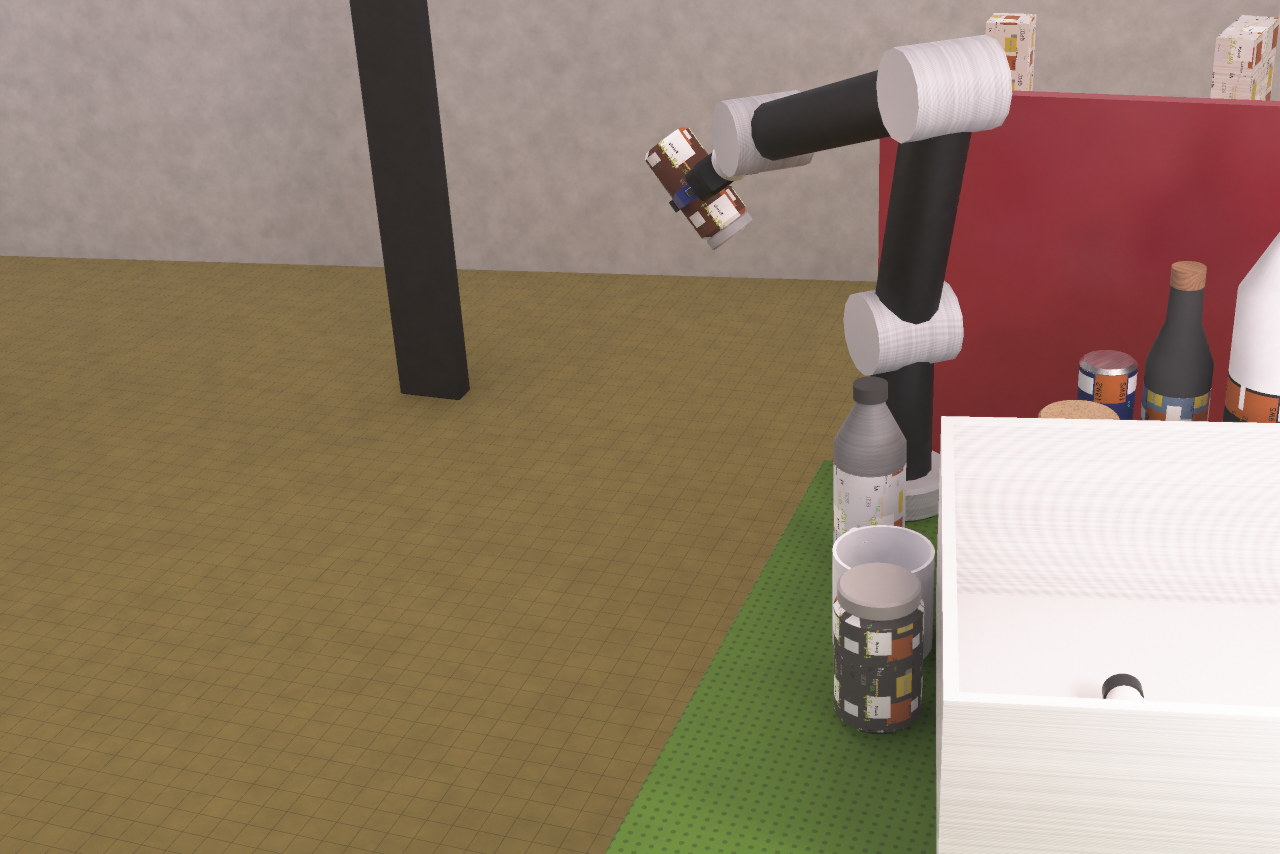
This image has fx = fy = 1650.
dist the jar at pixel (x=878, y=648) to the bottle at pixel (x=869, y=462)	0.22 metres.
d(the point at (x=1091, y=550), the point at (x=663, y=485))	2.06 metres.
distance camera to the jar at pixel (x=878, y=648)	1.23 metres.
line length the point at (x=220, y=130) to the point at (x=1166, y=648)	3.77 metres.
